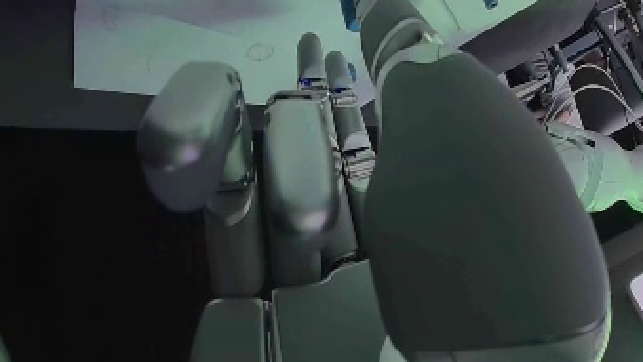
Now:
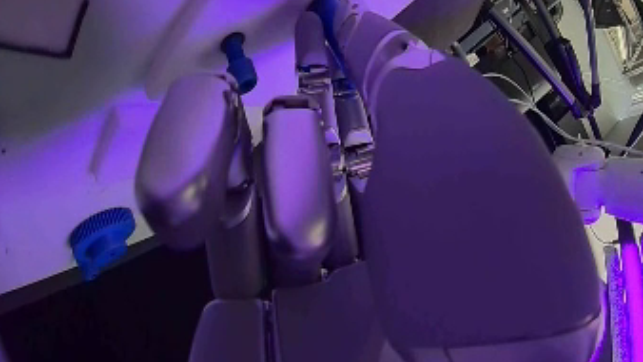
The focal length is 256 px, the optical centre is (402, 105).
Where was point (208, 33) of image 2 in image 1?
out of view
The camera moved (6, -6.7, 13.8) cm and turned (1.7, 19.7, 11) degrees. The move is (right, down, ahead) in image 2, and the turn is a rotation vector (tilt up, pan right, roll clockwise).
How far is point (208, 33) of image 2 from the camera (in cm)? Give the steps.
Match in image 1: out of view, so can't triangulate
Depth by eye ≈ 8.9 cm
